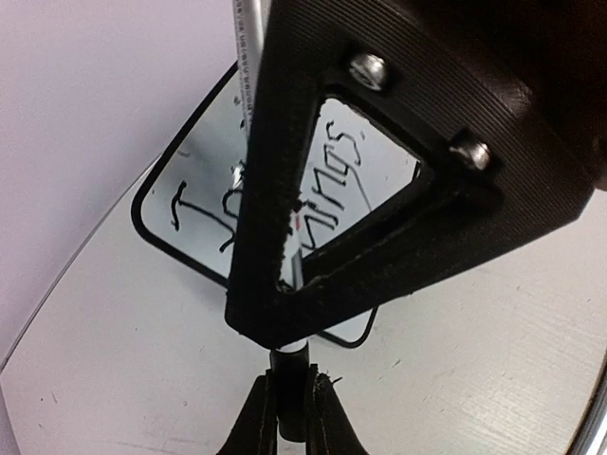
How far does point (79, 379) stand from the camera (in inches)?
13.79

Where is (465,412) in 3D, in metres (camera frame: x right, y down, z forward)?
(0.142, 0.160, 0.212)

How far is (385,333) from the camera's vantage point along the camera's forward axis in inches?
10.89

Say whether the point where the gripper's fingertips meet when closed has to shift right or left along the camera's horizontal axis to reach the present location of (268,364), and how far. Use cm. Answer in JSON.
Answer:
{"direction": "left", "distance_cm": 2.6}

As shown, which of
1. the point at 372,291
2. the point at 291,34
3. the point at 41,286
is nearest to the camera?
the point at 291,34

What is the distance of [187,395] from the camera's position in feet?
0.98

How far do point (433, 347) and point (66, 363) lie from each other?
0.49 metres

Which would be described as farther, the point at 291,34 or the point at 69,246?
the point at 69,246

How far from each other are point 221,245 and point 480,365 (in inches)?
9.31

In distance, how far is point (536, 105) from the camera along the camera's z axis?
39 mm

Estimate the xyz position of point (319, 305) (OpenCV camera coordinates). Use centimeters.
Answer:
(0.6, 1.9, 7.3)

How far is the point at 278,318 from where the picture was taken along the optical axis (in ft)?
0.26

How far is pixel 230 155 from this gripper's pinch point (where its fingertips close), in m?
0.16

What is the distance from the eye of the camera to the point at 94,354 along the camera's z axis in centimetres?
36.6

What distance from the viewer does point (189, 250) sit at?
190mm

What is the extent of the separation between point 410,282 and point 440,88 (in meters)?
0.04

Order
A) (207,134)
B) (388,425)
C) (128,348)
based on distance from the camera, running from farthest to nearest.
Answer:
(128,348) → (388,425) → (207,134)

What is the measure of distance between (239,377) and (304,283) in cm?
26.7

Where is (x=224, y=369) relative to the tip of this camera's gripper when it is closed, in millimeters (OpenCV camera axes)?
(-74, 100, 211)

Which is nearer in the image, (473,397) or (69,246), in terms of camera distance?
(473,397)

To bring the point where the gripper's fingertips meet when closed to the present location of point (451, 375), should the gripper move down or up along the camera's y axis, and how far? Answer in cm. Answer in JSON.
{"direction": "down", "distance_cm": 8.1}

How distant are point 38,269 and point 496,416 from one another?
2.358 feet

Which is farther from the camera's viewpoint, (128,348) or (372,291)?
(128,348)

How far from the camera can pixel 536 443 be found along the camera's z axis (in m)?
0.17

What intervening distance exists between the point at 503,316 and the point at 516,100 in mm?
278

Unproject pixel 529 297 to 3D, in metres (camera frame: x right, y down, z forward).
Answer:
(0.220, 0.071, 0.243)

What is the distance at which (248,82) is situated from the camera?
83 mm
